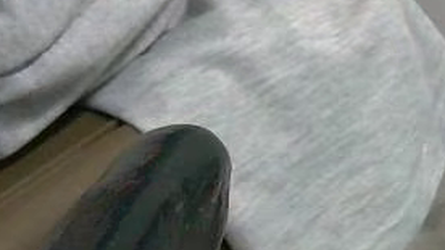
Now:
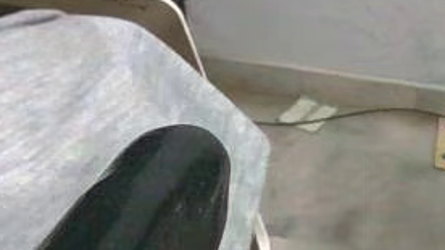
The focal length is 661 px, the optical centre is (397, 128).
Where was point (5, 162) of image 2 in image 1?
[322, 32]
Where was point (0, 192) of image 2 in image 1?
[320, 53]
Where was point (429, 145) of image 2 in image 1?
out of view
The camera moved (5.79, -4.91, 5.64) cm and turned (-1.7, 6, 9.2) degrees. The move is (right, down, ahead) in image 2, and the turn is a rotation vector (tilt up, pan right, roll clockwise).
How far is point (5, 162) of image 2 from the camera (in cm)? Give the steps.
Match in image 1: (322, 32)
Lens distortion: small
Corrected for the turn = (322, 32) rotated by (1.7, -6, -9.2) degrees = (234, 29)
Shift in x = 234 - 5 = 229 px
Pixels from centre = 234 - 397 = -163 px
Depth = (focal length * move right - pixels from centre * move ahead) / shift = (661 * 5.79 - (-163) * 5.64) / 229 = (3827.19 - (-919.32)) / 229 = 4746.51 / 229 = 20.7 cm
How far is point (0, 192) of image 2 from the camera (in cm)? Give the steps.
Match in image 1: (320, 53)
Lens distortion: small
Corrected for the turn = (320, 53) rotated by (1.7, -6, -9.2) degrees = (236, 51)
Shift in x = 236 - 0 = 236 px
Pixels from centre = 236 - 397 = -161 px
Depth = (focal length * move right - pixels from centre * move ahead) / shift = (661 * 5.79 - (-161) * 5.64) / 236 = (3827.19 - (-908.04)) / 236 = 4735.23 / 236 = 20.1 cm
